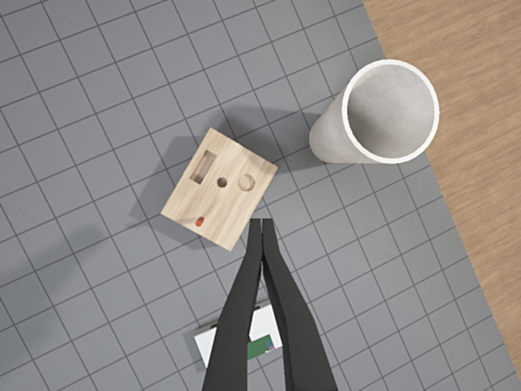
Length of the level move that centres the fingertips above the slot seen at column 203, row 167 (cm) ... 5
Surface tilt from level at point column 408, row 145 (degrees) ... 85
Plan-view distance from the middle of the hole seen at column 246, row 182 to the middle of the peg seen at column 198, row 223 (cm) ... 5
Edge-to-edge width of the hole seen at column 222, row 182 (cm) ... 1
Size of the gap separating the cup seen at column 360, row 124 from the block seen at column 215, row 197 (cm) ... 4
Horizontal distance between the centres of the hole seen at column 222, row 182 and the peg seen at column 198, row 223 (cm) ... 3
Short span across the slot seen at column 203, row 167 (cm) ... 1
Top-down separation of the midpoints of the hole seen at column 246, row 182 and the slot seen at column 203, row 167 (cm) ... 4
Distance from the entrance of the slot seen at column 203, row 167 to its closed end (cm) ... 1
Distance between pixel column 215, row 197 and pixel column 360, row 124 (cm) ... 15
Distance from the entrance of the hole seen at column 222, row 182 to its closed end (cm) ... 1
